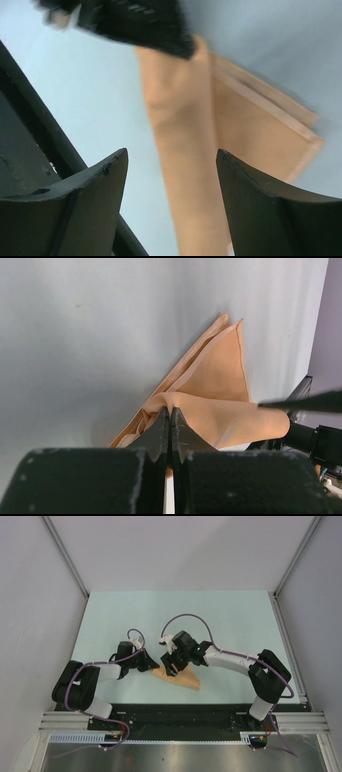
depth order point (231, 355) vs point (269, 299) - farther = point (269, 299)
closest between the napkin at (216, 373) and point (165, 416) = point (165, 416)
depth to point (297, 325) (centimetres) = 45.3
range the napkin at (216, 373) to point (237, 423) (centimetres) = 5.6
